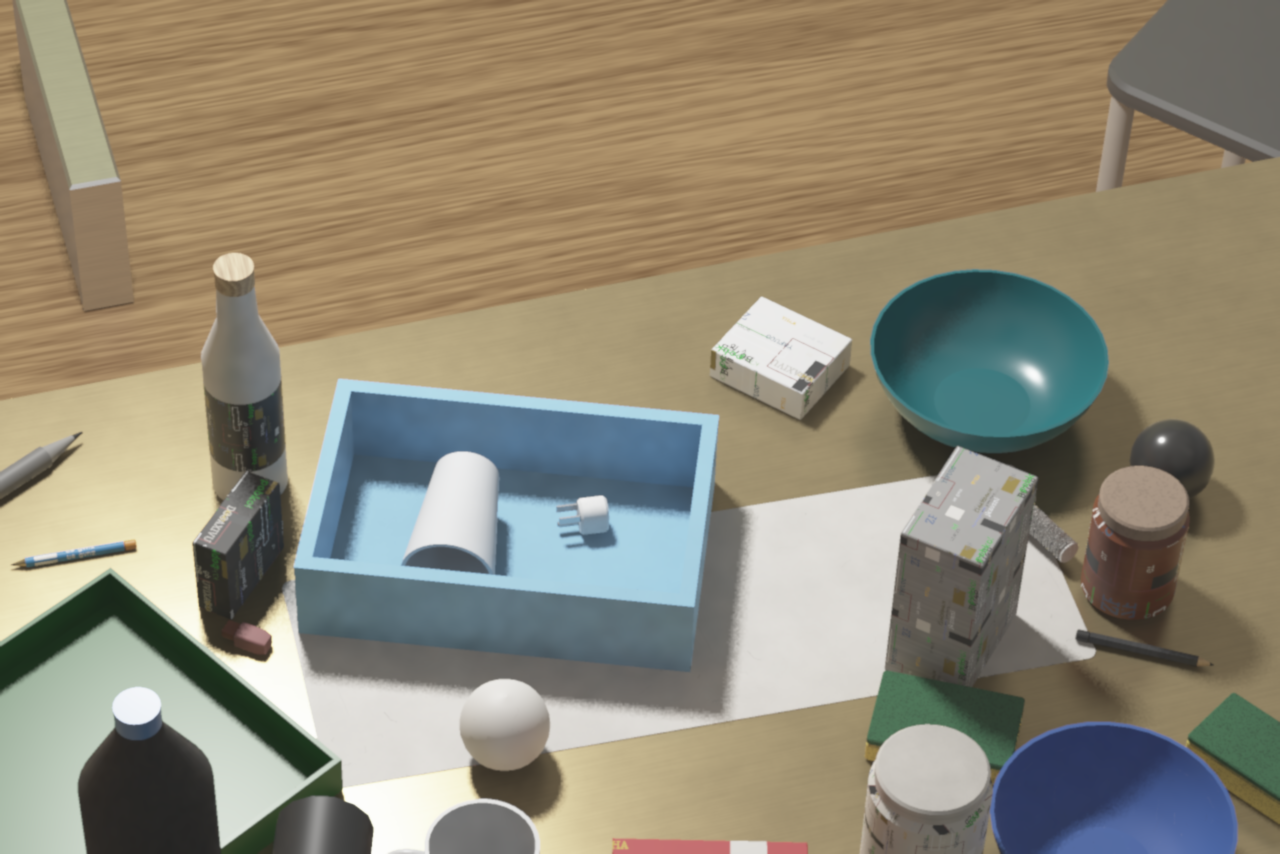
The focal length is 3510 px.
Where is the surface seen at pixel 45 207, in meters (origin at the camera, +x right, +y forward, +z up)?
(-0.739, 4.363, 0.273)

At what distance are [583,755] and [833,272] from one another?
0.564 meters

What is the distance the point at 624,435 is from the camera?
2.750 m

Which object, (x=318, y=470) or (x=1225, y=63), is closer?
(x=318, y=470)

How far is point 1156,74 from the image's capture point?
152.93 inches

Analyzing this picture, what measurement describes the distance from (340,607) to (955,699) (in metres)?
0.466

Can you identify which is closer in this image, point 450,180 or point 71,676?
point 71,676

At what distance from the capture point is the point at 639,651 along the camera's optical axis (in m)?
2.643

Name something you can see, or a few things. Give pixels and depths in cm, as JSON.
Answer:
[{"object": "jar", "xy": [927, 794], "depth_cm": 240.3}, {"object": "pen", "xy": [77, 553], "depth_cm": 271.3}]

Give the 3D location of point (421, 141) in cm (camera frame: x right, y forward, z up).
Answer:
(-27.8, 446.8, 36.3)

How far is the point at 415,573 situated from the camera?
2616mm

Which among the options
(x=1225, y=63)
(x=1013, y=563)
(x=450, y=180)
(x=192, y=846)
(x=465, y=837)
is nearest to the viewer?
(x=192, y=846)

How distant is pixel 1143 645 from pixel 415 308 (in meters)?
1.739

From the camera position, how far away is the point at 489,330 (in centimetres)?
290.6

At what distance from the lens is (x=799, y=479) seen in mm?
2798

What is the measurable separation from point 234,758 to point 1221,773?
726 millimetres

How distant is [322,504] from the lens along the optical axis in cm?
266.2

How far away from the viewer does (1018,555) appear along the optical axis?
2630mm
